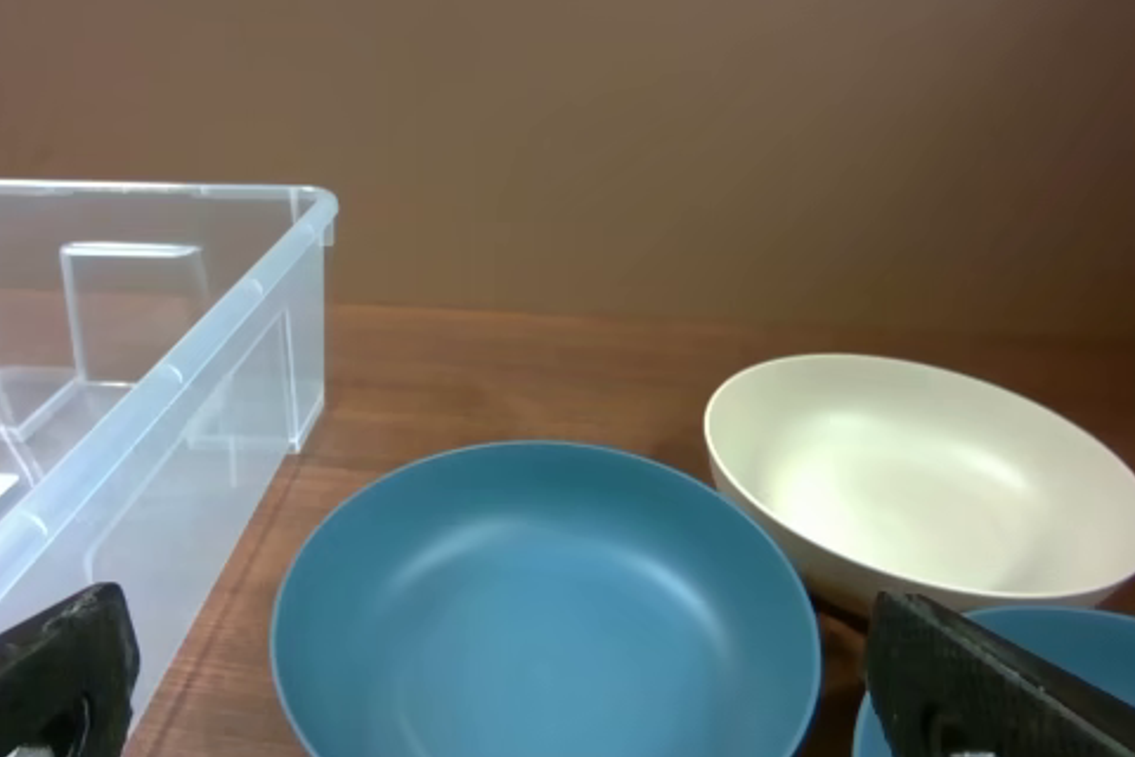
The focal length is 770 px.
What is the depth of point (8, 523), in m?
0.187
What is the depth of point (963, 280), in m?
0.591
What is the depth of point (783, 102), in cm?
54.1
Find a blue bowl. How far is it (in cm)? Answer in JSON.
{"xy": [545, 616], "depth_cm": 32.9}
